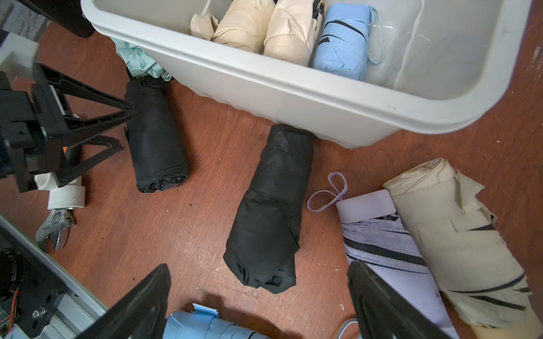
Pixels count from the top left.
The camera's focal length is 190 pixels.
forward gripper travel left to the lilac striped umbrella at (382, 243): 7.1 centimeters
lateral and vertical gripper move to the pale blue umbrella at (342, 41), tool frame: Right: 9.1 centimeters; up: 11.2 centimeters
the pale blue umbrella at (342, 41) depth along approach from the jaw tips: 20.0 centimeters
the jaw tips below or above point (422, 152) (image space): Below
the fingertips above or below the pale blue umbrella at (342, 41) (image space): Below
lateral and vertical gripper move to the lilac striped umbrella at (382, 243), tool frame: Right: 11.3 centimeters; down: 5.5 centimeters
